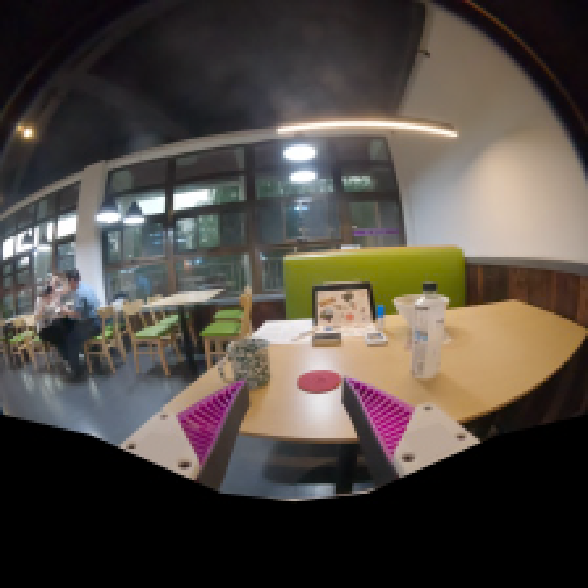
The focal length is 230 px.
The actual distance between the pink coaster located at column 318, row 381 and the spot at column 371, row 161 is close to 3.62 m.
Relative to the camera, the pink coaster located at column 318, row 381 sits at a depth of 0.45 m.
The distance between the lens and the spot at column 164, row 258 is 3.22 m.
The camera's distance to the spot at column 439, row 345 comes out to 0.38 m.
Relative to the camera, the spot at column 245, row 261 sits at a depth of 3.39 m.
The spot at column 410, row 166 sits 2.41 m from the camera.
